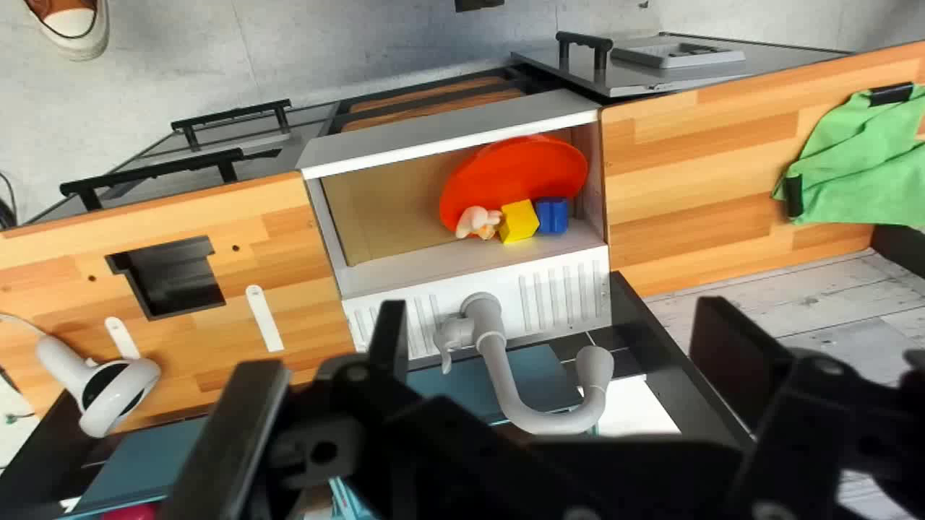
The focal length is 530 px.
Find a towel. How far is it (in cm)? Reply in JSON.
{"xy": [860, 170], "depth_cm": 64.8}
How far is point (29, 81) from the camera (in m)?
1.040
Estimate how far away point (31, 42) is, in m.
1.012
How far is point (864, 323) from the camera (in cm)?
64.8
